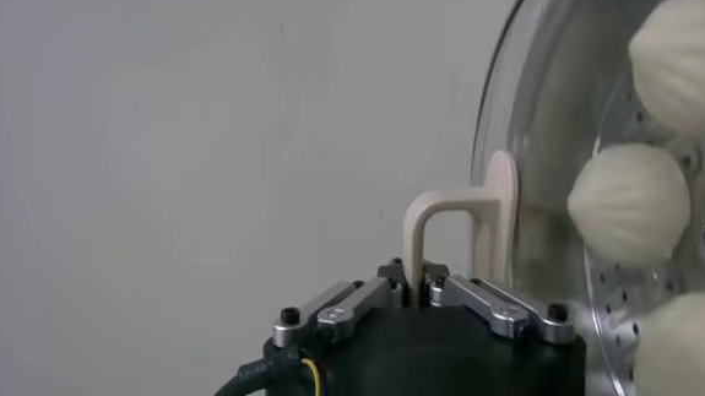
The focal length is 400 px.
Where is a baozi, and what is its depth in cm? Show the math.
Location: (629, 205)
Edges: (602, 255), (660, 150)
Apparent span = sqrt((660 - 602)^2 + (255 - 150)^2) = 120 px
Real span ≈ 7.1 cm
Depth = focal length * real span / apparent span = 400 * 7.1 / 120 = 23.7 cm
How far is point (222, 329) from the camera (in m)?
0.53
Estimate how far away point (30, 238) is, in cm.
51.1
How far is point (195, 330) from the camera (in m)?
0.53
